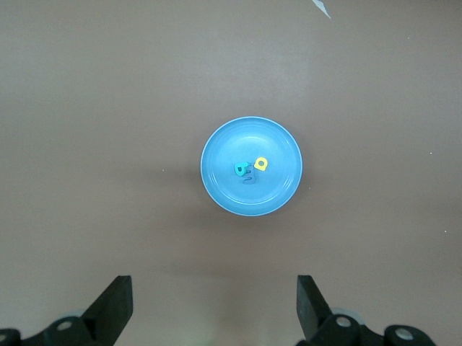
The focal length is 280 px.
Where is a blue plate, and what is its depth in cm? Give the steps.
Location: (249, 187)
Opposite edges: (215, 201), (287, 130)
Apparent size = √((287 - 215)² + (201 - 130)²) = 101 px
Real size ≈ 19.7 cm
Depth = focal length × real size / apparent size = 280 × 19.7 / 101 = 54.6 cm
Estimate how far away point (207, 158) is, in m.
0.55
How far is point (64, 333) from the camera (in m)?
0.10
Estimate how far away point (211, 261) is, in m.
0.61
